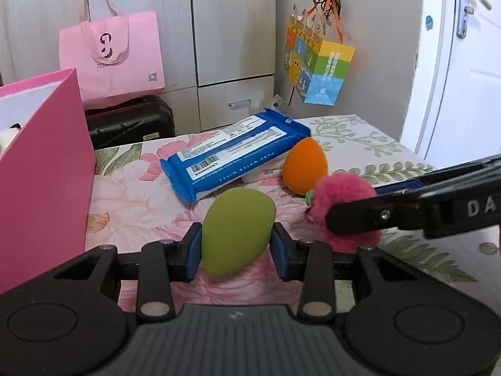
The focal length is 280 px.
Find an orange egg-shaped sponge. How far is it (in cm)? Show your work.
Location: (305, 164)
Opposite edges: (285, 184), (322, 149)
Apparent size = √((322 − 285)² + (184 − 149)²) = 51 px
Actual size ≈ 4.4 cm
Distance from the camera = focal length × actual size ÷ apparent size = 280 × 4.4 ÷ 51 = 24.2 cm
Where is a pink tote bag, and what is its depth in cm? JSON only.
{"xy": [114, 55], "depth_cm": 70.8}
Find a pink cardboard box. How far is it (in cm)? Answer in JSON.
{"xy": [24, 220], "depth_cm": 10.0}
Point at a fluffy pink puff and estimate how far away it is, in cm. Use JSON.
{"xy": [340, 187], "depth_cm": 15.5}
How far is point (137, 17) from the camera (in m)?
0.71
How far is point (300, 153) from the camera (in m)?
0.22
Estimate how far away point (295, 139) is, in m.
0.24
